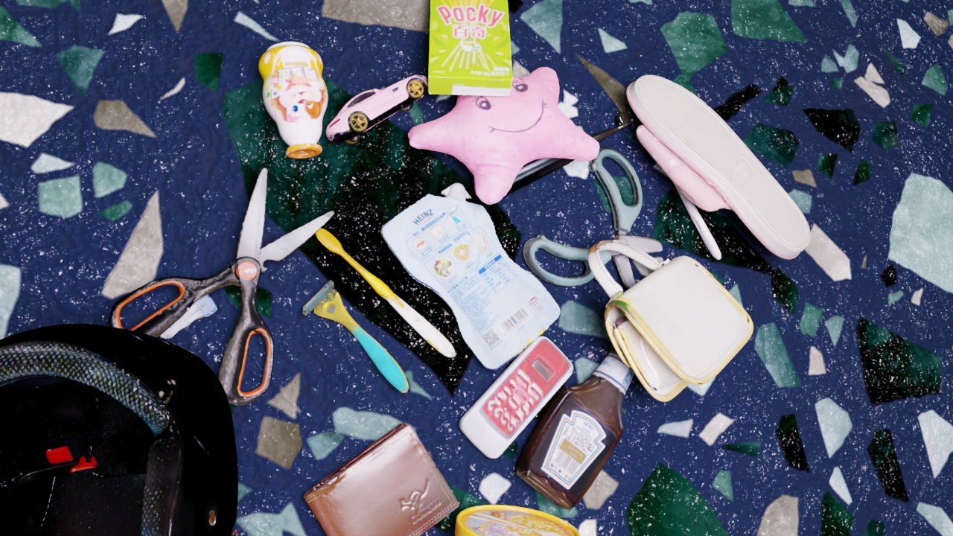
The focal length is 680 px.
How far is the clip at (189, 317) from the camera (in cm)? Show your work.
Edge pixels: (159, 336), (215, 303)
Real size parallel to the image plane: about 6.1 cm
Size in the image = sqrt((215 - 159)^2 + (336 - 303)^2) = 65 px
Distance from the camera = focal length * real size / size in the image = 680 * 6.1 / 65 = 63.8 cm
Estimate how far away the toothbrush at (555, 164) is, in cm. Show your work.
Edge pixels: (513, 183), (634, 117)
Real size parallel to the image plane: about 15.6 cm
Size in the image = sqrt((634 - 513)^2 + (183 - 117)^2) = 138 px
Distance from the camera = focal length * real size / size in the image = 680 * 15.6 / 138 = 76.9 cm
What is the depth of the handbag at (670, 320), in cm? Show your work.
Edge pixels: (599, 241), (713, 379)
Real size parallel to the image plane: about 19.2 cm
Size in the image = sqrt((713 - 599)^2 + (379 - 241)^2) = 179 px
Distance from the camera = focal length * real size / size in the image = 680 * 19.2 / 179 = 72.9 cm
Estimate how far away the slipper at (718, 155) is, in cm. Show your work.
Edge pixels: (634, 81), (796, 256)
Real size parallel to the image plane: about 27.7 cm
Size in the image = sqrt((796 - 634)^2 + (256 - 81)^2) = 238 px
Distance from the camera = focal length * real size / size in the image = 680 * 27.7 / 238 = 79.1 cm
